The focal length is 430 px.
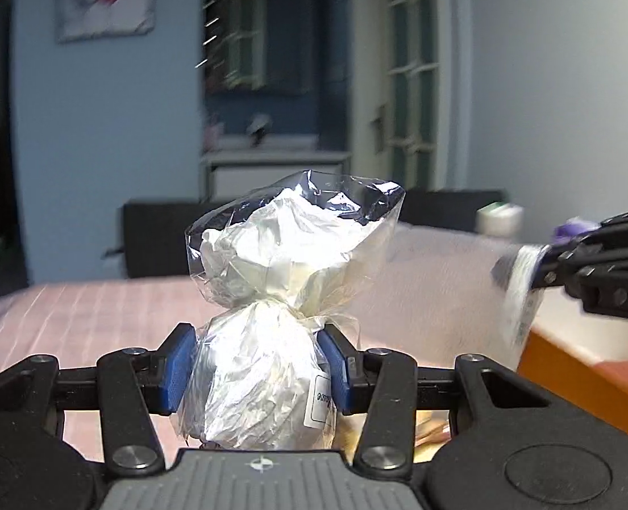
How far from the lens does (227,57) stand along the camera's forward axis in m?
2.37

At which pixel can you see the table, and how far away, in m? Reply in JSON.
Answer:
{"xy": [77, 320], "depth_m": 0.592}

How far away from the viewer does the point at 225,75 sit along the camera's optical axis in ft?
7.88

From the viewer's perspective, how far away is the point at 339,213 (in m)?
0.16

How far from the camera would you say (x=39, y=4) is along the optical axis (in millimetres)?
1435

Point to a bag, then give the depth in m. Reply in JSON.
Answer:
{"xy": [259, 382], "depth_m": 0.115}

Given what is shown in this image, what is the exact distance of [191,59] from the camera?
180.9 cm

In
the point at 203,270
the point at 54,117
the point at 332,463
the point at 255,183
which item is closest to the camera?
the point at 332,463

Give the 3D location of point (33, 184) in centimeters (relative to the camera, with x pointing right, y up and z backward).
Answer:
(-136.0, 33.4, -173.1)

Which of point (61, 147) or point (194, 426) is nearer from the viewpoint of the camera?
point (194, 426)

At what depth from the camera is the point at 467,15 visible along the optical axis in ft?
4.17

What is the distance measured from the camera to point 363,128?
221.3cm

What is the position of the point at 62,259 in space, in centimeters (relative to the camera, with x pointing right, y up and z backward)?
(-127.0, -3.7, -189.9)

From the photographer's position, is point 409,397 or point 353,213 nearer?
point 409,397

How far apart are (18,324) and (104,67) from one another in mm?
1577

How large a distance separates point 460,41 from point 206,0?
154.2cm

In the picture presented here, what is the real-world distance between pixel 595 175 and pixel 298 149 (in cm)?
202.2

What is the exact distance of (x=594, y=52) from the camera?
0.83 metres

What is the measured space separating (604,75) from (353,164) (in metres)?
1.56
